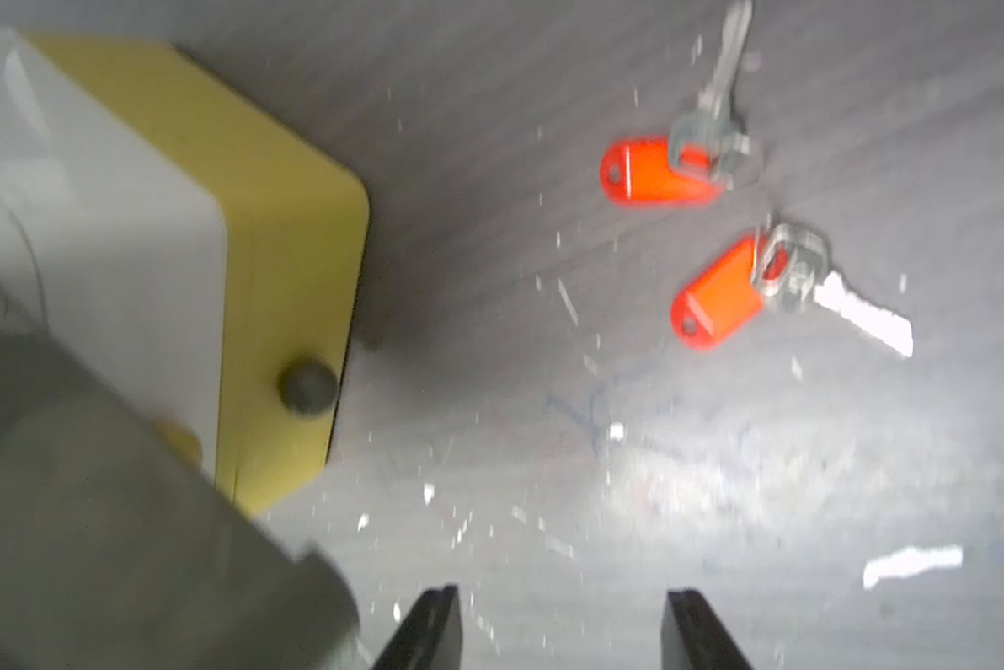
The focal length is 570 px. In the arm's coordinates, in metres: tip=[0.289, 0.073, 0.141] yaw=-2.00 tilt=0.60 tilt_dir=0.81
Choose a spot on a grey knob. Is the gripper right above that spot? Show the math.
Grey knob: at (311, 388)
Going straight down, the gripper lands at: (779, 356)
Gap right in the picture ≈ -0.218 m
Gap up in the picture ≈ -0.049 m
Picture right, in the arm's axes = (cos(yaw), sin(yaw)) = (cos(-2.00), sin(-2.00)) = (-0.416, -0.909)
Picture up, in the arm's axes = (-sin(yaw), cos(yaw)) = (0.909, -0.416)
Move = gap right × picture right + gap up × picture up = -0.218 × (-0.416, -0.909) + (-0.049) × (0.909, -0.416) = (0.046, 0.219) m
Goal = tip + move = (0.289, 0.073) + (0.046, 0.219) = (0.335, 0.292) m
Length of the move = √(0.046² + 0.219²) = 0.224 m
Lined up (within 0.02 m)? 0.224 ≥ 0.02, so no
